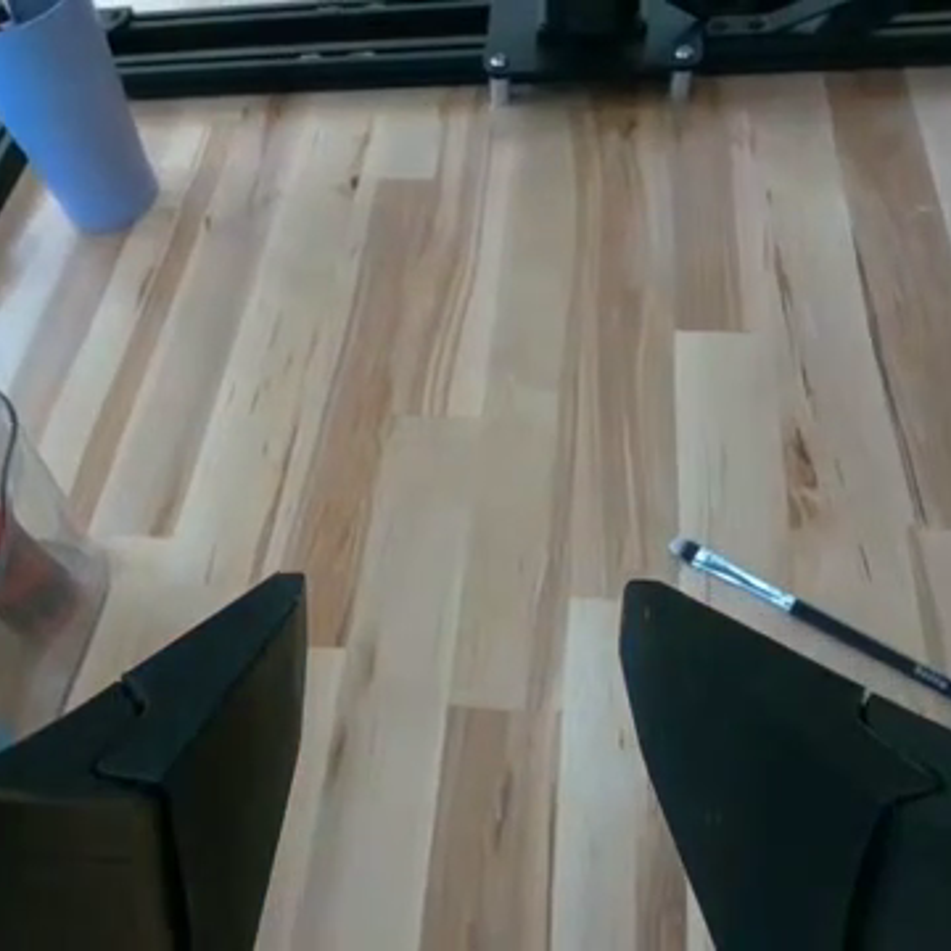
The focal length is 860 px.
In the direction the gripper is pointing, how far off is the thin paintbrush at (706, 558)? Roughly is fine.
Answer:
22 centimetres
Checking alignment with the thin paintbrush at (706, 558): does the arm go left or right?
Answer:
right
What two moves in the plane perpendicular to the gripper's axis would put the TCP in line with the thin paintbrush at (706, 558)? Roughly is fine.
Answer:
right 12 centimetres; down 9 centimetres
